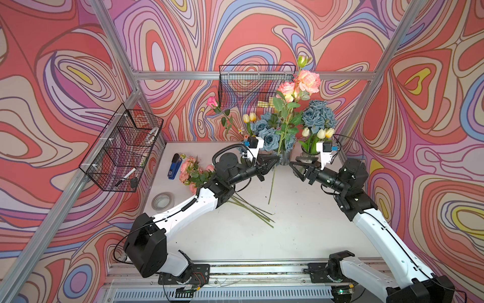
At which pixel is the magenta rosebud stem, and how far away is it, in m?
(212, 101), 0.834 m
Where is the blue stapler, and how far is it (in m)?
(176, 161), 1.082 m
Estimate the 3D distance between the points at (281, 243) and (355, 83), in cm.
89.1
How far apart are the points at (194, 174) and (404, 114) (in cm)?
97.0
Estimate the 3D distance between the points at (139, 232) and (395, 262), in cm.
59.8
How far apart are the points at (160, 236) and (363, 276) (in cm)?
58.1
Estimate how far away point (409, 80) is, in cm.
74.4
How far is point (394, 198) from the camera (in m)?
0.819
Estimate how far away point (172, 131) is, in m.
1.196
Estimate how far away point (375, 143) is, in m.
0.933
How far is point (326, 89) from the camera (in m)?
1.004
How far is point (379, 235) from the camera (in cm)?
46.6
